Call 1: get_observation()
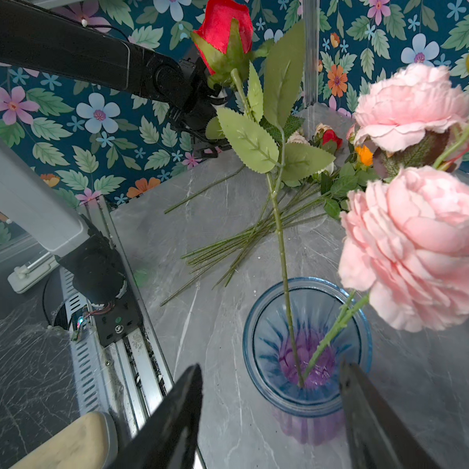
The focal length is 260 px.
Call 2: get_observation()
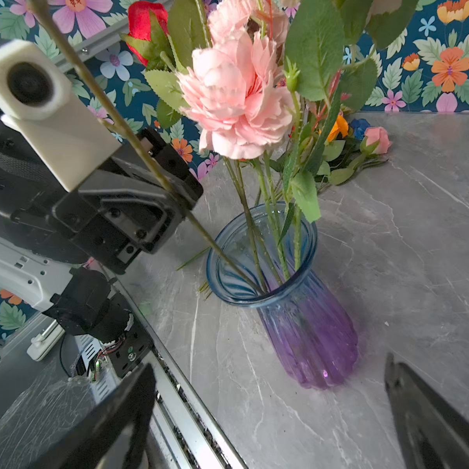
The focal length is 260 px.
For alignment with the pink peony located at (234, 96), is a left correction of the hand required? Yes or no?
yes
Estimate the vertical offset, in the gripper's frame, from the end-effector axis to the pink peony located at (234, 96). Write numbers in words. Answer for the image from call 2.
up by eight centimetres
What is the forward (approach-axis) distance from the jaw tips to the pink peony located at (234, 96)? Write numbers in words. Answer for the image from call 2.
ten centimetres
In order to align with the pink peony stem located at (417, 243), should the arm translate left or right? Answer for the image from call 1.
right
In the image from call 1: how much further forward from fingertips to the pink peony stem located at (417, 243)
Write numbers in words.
four centimetres
